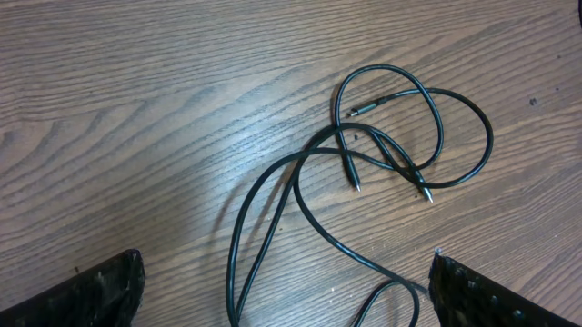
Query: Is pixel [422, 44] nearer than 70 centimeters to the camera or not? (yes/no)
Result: Yes
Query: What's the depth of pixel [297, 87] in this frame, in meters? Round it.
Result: 0.27 meters from the camera.
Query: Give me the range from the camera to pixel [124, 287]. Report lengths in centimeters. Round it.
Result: It's about 8 centimeters away.
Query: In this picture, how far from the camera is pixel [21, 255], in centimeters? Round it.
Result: 21 centimeters.
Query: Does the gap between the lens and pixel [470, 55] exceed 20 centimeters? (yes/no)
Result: Yes
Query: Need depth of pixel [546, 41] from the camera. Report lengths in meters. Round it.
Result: The depth is 0.37 meters.
